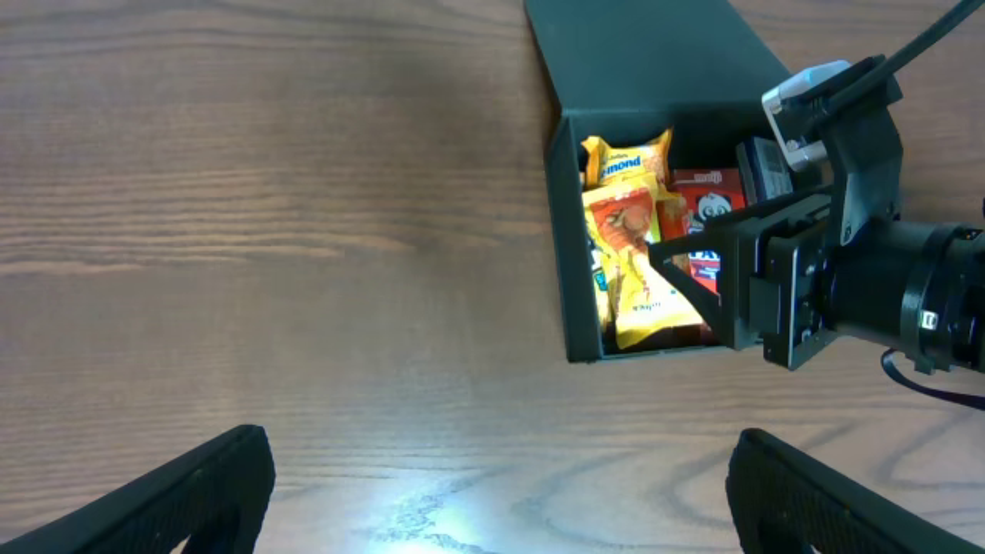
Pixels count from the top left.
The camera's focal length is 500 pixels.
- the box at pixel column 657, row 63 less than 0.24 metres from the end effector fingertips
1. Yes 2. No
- 2
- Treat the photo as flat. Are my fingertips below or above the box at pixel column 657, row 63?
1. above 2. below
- 2
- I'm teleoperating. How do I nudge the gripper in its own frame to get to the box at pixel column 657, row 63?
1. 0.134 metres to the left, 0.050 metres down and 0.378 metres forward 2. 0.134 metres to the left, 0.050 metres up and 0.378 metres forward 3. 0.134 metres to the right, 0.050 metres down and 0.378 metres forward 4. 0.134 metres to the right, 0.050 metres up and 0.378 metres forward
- 4
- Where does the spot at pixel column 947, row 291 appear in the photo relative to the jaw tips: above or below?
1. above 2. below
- 1
